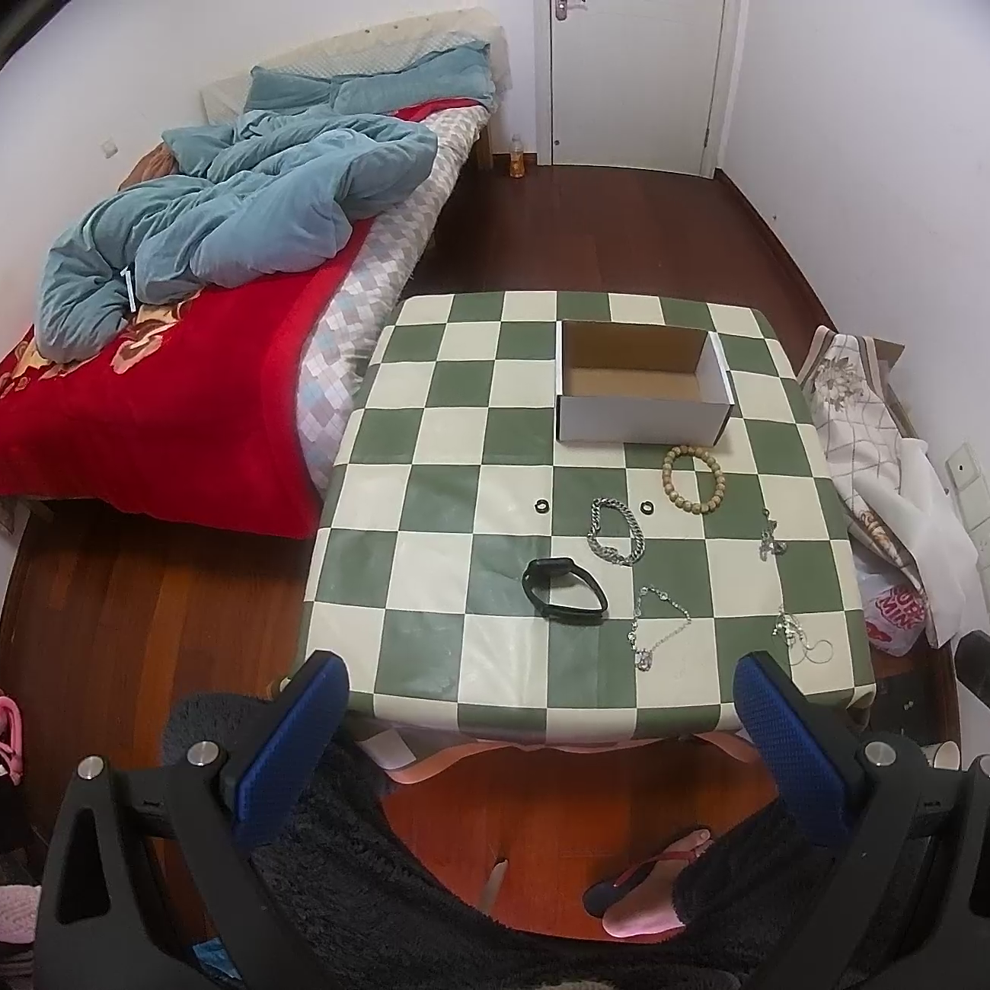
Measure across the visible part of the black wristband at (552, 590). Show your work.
Actual size ≈ 7.0 cm
Edges: (524, 590), (602, 590)
Size in the image = 602 − 524 = 78 px
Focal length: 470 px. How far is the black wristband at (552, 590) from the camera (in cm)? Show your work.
Depth = focal length × actual size / size in the image = 470 × 7.0 / 78 = 42.2 cm
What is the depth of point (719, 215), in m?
1.687
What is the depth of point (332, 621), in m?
0.407
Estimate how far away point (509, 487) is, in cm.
47.5
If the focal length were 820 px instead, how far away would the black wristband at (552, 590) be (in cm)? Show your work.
Depth = focal length × actual size / size in the image = 820 × 7.0 / 78 = 73.6 cm
